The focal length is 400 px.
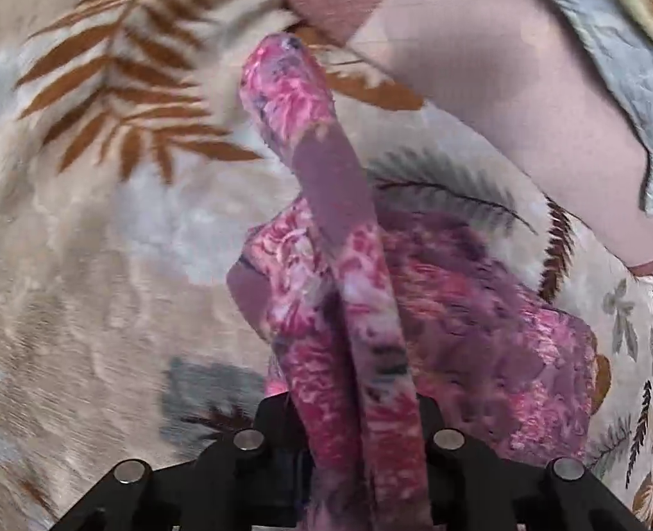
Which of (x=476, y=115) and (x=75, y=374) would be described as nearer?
(x=75, y=374)

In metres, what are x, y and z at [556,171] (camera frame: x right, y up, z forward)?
(0.270, 0.112, 0.399)

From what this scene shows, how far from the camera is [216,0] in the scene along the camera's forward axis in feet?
0.684

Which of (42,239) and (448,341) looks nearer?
(42,239)

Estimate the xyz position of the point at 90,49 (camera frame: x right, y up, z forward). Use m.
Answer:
(-0.126, 0.112, 0.157)

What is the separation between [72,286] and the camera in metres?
0.142

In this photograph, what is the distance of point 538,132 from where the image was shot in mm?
360

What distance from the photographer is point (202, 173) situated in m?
0.187

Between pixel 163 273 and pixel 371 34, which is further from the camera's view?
pixel 371 34

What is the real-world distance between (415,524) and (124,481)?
0.196 feet

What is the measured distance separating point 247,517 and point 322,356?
0.134 feet

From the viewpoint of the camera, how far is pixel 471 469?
68mm

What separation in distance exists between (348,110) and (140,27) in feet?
0.477

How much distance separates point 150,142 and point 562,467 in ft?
0.671

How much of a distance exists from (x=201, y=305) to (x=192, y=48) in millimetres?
148

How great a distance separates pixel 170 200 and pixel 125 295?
1.95 inches

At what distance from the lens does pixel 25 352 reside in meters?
0.124

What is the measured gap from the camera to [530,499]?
2.49 inches

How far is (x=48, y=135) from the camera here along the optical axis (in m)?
0.143

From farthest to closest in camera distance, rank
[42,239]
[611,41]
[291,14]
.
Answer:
[291,14]
[611,41]
[42,239]

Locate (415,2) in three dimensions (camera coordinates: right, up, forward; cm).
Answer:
(7.0, 21.5, 26.5)

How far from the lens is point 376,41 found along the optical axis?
0.993ft

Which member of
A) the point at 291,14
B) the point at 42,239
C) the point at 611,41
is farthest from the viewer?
the point at 291,14
